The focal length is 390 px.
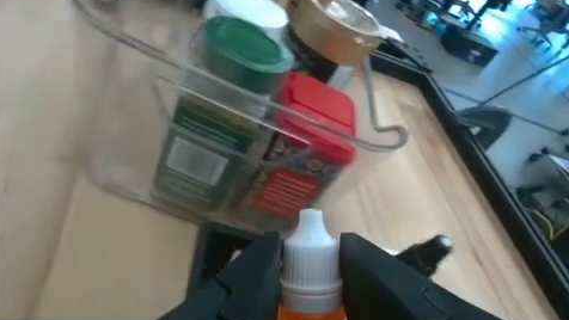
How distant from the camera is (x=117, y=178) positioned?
0.748 feet

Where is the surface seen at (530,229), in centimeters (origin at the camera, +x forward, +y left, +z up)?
(37.5, -23.9, -6.8)

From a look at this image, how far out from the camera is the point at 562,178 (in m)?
2.623

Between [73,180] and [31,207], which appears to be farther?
[73,180]

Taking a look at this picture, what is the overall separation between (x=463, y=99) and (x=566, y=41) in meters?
2.239

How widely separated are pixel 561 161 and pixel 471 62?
1.689m

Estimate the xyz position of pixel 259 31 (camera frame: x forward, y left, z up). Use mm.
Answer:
(194, 12, 63)

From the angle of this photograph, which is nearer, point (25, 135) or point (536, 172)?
point (25, 135)

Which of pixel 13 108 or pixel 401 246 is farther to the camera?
pixel 401 246

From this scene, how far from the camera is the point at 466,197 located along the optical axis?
40.4 cm

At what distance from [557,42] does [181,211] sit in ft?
18.138

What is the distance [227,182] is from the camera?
214 millimetres

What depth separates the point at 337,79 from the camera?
27.0 cm

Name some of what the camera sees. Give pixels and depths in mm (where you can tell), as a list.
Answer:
- tiny white-capped bottle [307, 303]: 94 mm
- red-lidded jar [307, 142]: 201 mm
- green-lidded jar [220, 94]: 180 mm
- clear tub [140, 153]

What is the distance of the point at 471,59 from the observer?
4097mm

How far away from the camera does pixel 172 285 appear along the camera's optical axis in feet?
0.667

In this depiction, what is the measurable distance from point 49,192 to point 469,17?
489.1cm

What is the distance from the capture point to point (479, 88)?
3.611 meters
